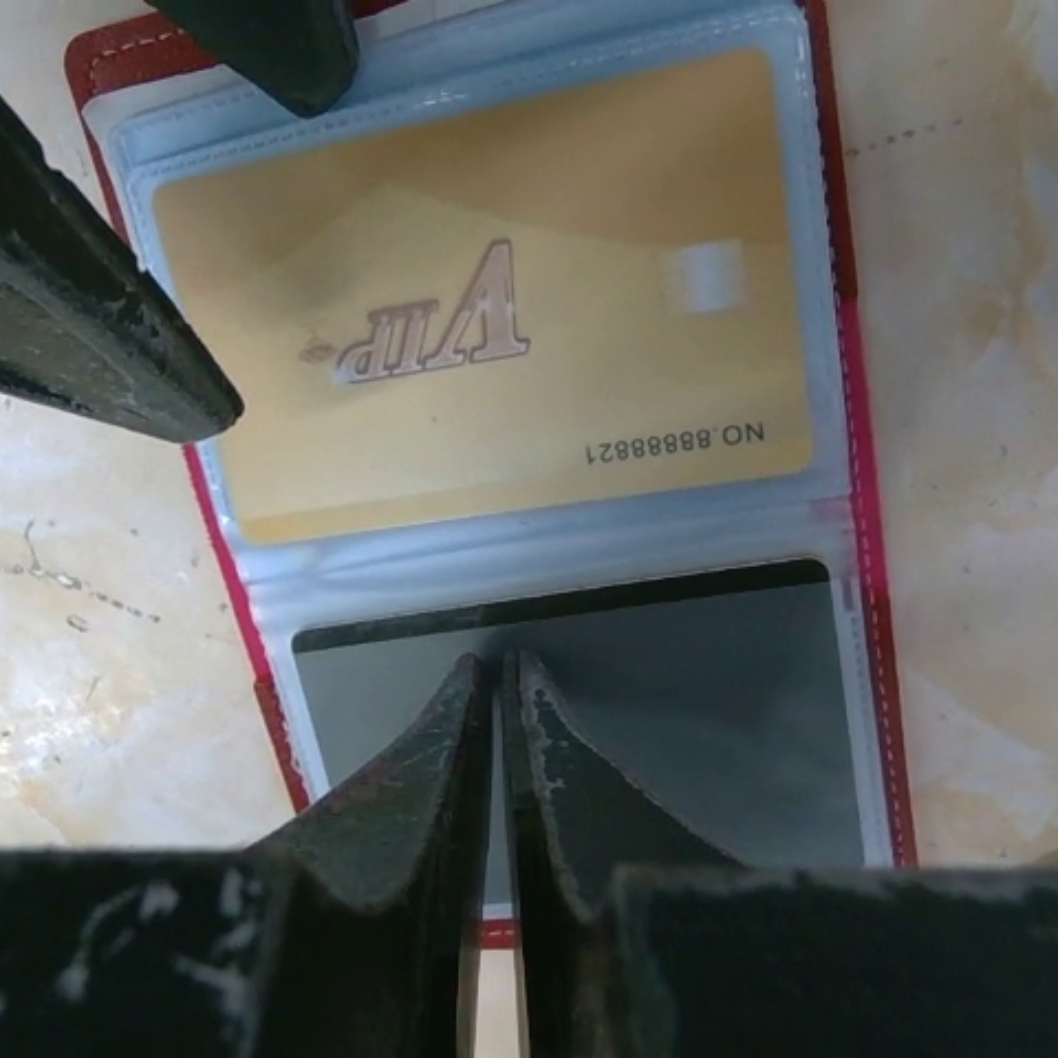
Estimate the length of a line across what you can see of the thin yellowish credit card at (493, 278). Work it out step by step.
Physical size ≈ 5.4 cm
Edge pixels: (457, 118), (544, 505)
Size in pixels = √((544 - 457)² + (505 - 118)²) = 397 px
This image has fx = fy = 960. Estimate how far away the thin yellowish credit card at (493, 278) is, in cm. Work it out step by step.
Depth = focal length · physical size / size in pixels = 960 · 5.4 / 397 = 13.1 cm
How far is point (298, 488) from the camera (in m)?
0.144
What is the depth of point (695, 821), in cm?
15.4
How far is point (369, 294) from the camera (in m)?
0.133
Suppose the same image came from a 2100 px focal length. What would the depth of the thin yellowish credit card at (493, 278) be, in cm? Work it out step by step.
Depth = focal length · physical size / size in pixels = 2100 · 5.4 / 397 = 28.6 cm
